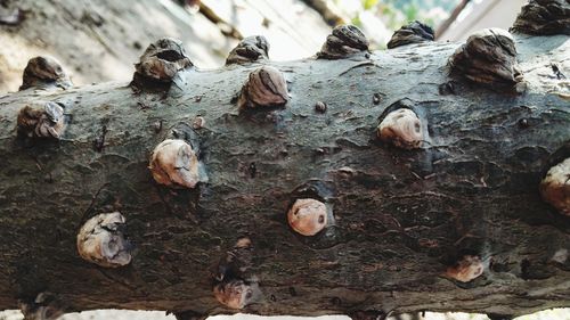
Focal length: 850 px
Prompt: Any idea how wide the knot on trunk seen at column 489, row 59 is?
Options: 1.5 cm | 5.6 cm | 2.9 cm
Response: 2.9 cm

